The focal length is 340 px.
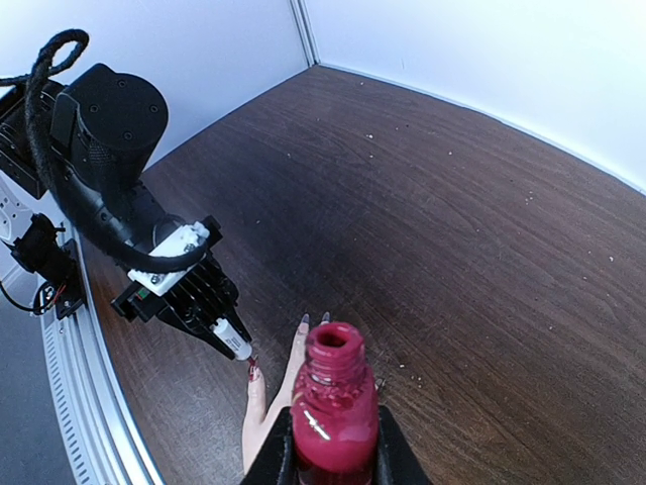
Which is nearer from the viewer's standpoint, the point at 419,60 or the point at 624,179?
the point at 624,179

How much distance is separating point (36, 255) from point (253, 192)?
384 mm

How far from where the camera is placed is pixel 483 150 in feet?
1.58

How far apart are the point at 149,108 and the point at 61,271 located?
0.48 meters

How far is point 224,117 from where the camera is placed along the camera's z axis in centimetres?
72.9

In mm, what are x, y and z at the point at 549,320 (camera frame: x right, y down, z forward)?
(232, 84, 301)

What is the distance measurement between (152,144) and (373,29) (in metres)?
0.64

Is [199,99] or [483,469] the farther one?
[199,99]

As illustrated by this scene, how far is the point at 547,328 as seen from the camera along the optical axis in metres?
0.30

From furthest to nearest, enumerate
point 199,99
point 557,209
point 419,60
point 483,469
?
1. point 199,99
2. point 419,60
3. point 557,209
4. point 483,469

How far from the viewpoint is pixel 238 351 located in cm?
26.3

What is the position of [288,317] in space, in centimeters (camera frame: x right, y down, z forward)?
(-4.4, 8.6, 37.4)

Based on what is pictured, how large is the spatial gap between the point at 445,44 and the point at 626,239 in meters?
0.45

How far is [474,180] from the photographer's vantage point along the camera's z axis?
446 millimetres

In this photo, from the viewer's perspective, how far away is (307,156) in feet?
1.82

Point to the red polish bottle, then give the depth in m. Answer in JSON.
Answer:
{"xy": [333, 405], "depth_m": 0.065}

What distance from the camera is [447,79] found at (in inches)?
23.00

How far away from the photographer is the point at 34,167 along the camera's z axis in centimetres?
18.1
